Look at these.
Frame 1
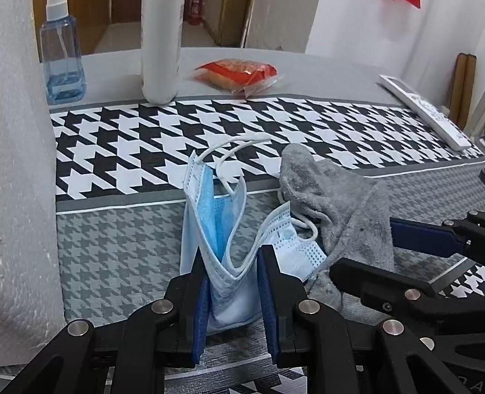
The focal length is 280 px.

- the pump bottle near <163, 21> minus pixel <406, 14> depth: -91.8cm
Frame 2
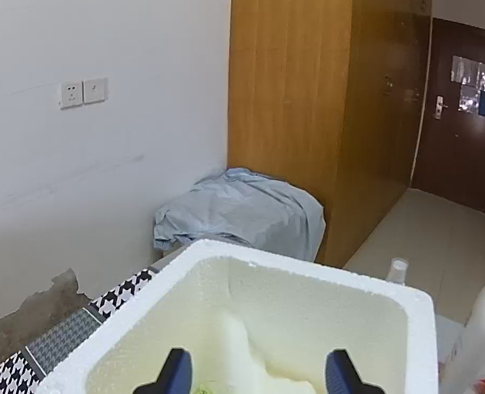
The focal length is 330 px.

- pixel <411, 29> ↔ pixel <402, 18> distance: 38.4cm
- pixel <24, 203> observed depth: 88.3cm
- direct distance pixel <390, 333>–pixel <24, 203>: 106.7cm
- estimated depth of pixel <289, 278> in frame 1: 9.8cm
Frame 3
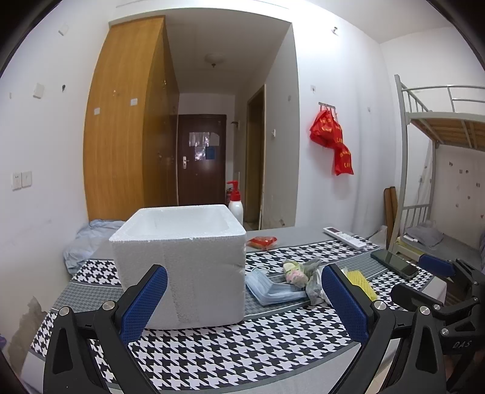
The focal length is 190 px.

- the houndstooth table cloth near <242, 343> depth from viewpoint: 22.7cm
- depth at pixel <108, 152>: 115.9cm
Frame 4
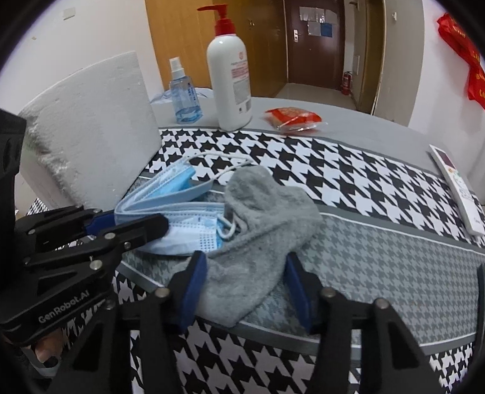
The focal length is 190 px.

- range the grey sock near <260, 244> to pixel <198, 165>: 13.8cm
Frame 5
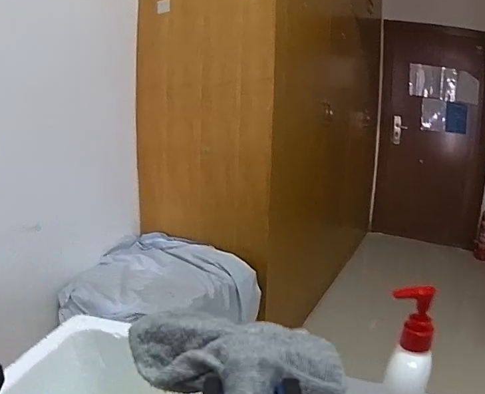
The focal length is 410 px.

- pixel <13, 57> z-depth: 106.8cm
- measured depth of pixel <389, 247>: 335.5cm
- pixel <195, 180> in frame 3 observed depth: 383.8cm
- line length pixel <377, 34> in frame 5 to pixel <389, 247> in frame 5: 187.1cm
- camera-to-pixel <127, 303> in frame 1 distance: 12.5cm
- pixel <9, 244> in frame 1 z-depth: 6.8cm
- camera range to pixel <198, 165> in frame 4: 22.4cm
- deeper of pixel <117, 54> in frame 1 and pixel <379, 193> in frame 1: pixel <117, 54> in frame 1
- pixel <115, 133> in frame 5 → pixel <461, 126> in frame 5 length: 300.7cm
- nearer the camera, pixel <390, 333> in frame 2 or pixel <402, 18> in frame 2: pixel <390, 333> in frame 2
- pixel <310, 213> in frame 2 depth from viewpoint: 134.5cm
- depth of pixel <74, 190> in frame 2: 103.8cm
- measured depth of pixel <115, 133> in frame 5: 153.3cm
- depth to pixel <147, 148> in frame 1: 20.3cm
